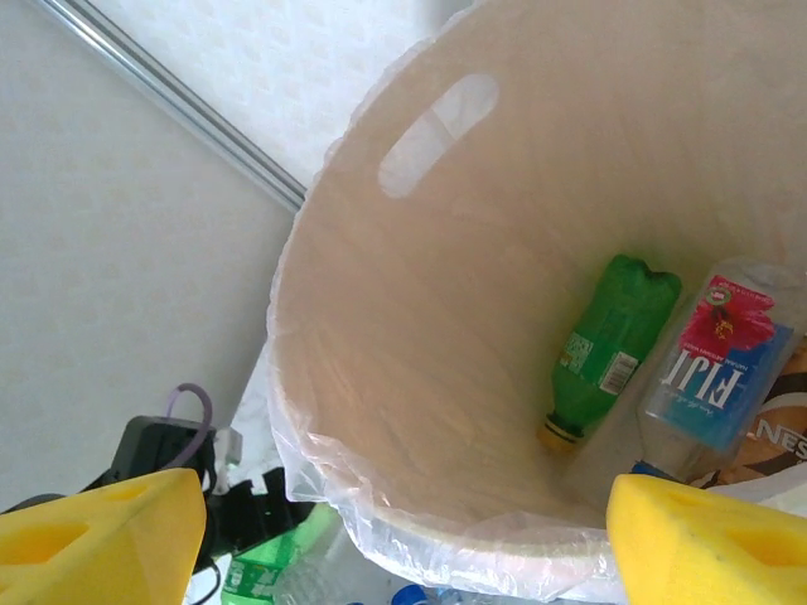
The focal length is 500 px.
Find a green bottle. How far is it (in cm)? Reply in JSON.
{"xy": [614, 334], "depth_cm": 36.2}
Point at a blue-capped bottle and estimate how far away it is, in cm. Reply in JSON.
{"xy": [740, 333], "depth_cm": 27.7}
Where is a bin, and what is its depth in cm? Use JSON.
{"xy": [559, 135], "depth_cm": 30.4}
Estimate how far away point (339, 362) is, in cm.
25.1
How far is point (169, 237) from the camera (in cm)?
75.0
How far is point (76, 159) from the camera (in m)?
0.65
